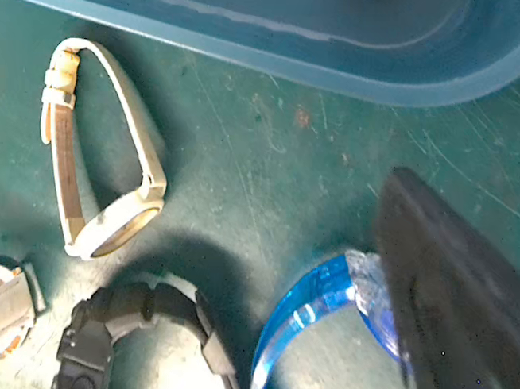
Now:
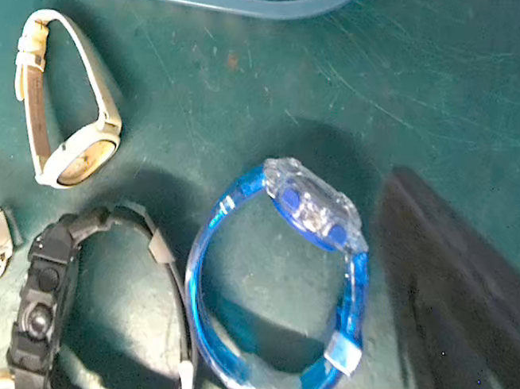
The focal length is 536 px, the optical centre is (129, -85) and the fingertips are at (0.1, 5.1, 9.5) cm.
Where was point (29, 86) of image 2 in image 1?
[57, 129]
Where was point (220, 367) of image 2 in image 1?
out of view
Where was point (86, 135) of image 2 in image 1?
[127, 205]
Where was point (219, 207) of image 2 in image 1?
[290, 309]
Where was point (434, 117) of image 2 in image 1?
out of view
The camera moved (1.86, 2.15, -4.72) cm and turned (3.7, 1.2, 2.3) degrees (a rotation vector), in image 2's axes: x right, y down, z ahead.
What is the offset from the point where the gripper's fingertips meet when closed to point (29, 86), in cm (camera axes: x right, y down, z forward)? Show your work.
Same point in image 1: (57, 129)
Lens distortion: small
With the camera's turn undone = (57, 129) rotated by (-3.7, -1.2, -2.3) degrees = (53, 174)
Parallax in y = 174 - 86 = 88 px
Pixels from centre = 174 - (-85) = 259 px
Depth = (focal length · move down - pixels from centre · move ahead) / parallax = (536 · 2.15 - 259 · (-4.72)) / 88 = (1152.4 - (-1222.48)) / 88 = 2374.88 / 88 = 27.0 cm
Right of the camera ≈ -5.0 cm
Down from the camera ≈ 8.1 cm
From the fingertips = (right, down, depth) - fingertips = (-5.0, 8.1, 27.0) - (0.1, 5.1, 9.5) = (-5.1, 3.0, 17.5) cm
Between the fingers? no
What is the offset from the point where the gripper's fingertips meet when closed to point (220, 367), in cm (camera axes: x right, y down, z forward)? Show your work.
Same point in image 1: out of view, so can't triangulate
Depth by eye ≈ 20.1 cm
Right of the camera ≈ 3.4 cm
Down from the camera ≈ 15.9 cm
From the fingertips = (right, down, depth) - fingertips = (3.4, 15.9, 20.1) - (0.1, 5.1, 9.5) = (3.3, 10.8, 10.6) cm
Between the fingers? no
